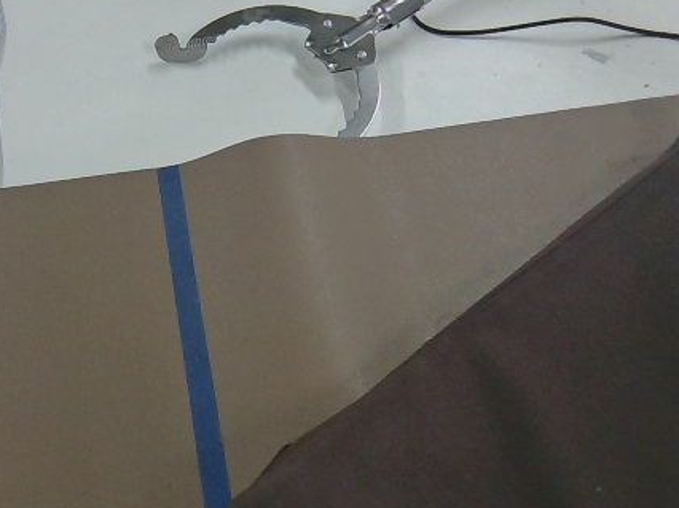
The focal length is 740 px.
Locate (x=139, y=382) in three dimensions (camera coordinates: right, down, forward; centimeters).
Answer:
(-7.8, 5.0, 28.4)

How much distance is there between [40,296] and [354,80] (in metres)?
0.290

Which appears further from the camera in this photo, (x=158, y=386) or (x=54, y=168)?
(x=54, y=168)

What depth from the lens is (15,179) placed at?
449 millimetres

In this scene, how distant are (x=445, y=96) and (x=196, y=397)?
0.312 m

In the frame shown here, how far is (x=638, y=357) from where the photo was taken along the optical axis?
12.09 inches

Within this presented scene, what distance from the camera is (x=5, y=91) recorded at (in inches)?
19.05

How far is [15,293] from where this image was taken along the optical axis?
11.70 inches

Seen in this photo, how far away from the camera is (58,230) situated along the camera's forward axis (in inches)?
12.36

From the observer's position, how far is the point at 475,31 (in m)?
0.551

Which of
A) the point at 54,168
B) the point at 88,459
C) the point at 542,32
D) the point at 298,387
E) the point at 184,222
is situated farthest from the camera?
the point at 542,32

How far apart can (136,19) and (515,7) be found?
0.919 feet

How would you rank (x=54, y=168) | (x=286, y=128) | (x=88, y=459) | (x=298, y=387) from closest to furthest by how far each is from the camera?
(x=88, y=459) → (x=298, y=387) → (x=54, y=168) → (x=286, y=128)

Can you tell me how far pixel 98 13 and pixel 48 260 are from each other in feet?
0.949

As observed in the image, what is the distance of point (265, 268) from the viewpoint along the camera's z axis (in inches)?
12.37

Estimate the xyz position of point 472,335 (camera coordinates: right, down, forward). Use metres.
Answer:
(0.052, 0.032, 0.298)

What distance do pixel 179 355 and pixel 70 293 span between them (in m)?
0.054

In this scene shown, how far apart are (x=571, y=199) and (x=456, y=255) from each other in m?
0.064

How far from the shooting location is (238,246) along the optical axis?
0.318m

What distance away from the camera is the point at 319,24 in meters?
0.509

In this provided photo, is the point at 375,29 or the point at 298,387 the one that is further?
the point at 375,29

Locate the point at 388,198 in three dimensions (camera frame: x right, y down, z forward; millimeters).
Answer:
(22, -25, 339)

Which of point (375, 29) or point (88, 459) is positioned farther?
point (375, 29)
